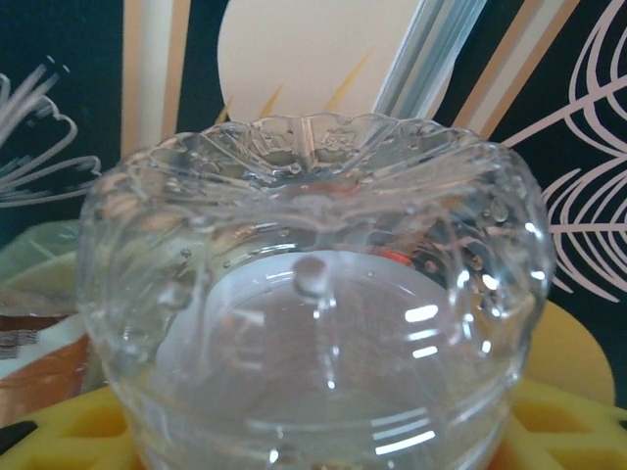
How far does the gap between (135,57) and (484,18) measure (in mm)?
304

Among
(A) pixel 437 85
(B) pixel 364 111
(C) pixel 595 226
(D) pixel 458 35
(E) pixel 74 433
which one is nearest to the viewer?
(E) pixel 74 433

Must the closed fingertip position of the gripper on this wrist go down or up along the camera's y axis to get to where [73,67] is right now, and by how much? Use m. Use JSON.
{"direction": "up", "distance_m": 0.154}

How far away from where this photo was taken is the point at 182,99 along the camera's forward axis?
31.9cm

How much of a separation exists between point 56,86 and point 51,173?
7.4cm

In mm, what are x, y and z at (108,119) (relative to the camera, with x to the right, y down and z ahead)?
(-161, -94, 302)

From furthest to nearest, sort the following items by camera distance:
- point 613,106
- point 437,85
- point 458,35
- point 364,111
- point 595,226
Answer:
point 364,111 → point 437,85 → point 458,35 → point 595,226 → point 613,106

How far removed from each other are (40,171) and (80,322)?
0.629 feet

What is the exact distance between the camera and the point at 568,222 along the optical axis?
0.318 metres

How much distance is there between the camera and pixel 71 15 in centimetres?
24.6

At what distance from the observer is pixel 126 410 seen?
69 mm

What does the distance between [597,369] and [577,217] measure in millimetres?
126

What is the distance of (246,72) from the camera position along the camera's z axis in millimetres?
330

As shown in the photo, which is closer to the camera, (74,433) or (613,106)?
(74,433)

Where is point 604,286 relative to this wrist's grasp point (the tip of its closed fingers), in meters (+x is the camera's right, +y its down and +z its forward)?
(0.229, 0.003, 0.210)

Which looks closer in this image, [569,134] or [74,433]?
[74,433]

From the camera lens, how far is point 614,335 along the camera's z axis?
30.2cm

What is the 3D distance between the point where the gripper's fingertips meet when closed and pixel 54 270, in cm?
18.5

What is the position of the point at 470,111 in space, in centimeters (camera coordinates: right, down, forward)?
(15.5, -12.6, 37.9)

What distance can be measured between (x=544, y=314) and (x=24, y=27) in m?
0.448

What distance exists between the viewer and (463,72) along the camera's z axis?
37.6 cm

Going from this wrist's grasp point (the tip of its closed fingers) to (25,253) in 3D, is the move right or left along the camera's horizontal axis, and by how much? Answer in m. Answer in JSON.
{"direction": "left", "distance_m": 0.160}

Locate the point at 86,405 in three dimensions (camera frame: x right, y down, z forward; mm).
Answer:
(-41, 30, 69)

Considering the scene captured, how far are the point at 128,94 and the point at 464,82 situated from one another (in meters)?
0.305

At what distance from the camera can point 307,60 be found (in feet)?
1.146

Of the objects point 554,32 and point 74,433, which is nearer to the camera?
point 74,433

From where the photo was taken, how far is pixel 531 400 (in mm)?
70
